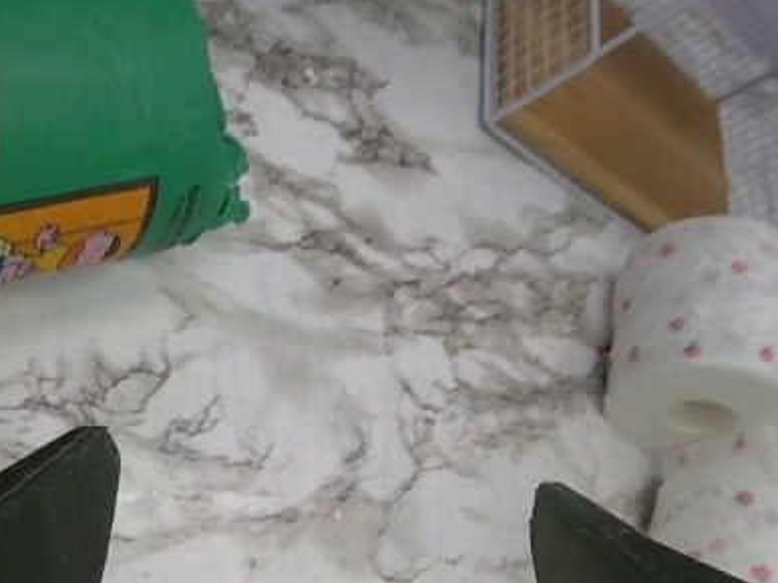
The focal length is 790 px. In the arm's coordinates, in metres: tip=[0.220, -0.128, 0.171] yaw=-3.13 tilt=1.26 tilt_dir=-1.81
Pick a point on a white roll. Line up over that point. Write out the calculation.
White roll: pixel (710, 294)
Going straight down, the gripper lands at: (42, 567)
Error right in the picture ~ 0.335 m
Error up in the picture ~ 0.169 m
Picture right, in the arm's axes = (cos(yaw), sin(yaw)) = (cos(-3.13), sin(-3.13)) = (-1.000, -0.012)
Picture up, in the arm's axes = (-sin(yaw), cos(yaw)) = (0.012, -1.000)
Move = error right * picture right + error up * picture up = 0.335 * (-1.000, -0.012) + 0.169 * (0.012, -1.000) = (-0.333, -0.173) m
New position = tip + move = (0.220, -0.128) + (-0.333, -0.173) = (-0.113, -0.301) m
Distance to move = sqrt((-0.333)**2 + (-0.173)**2) = 0.375 m
Lined up before moving (within 0.02 m)? 0.375 >= 0.02, so no
